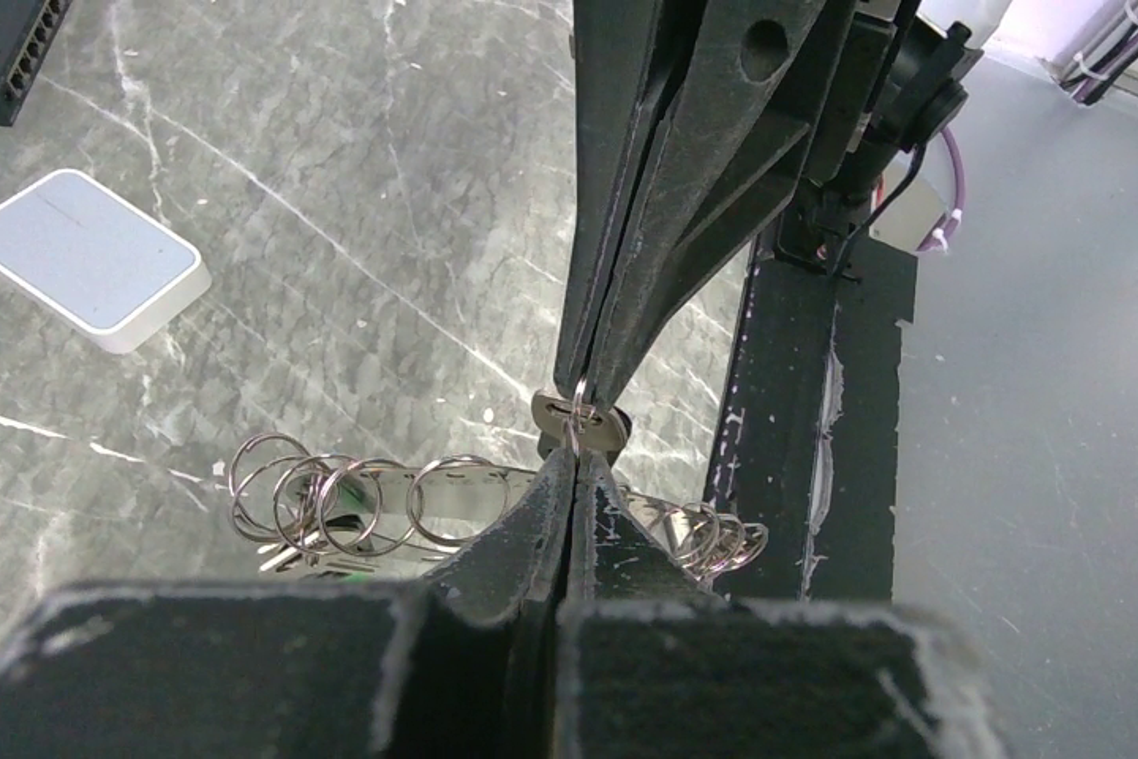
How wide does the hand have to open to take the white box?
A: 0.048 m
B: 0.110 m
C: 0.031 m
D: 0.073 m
D
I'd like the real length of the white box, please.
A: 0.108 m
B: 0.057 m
A
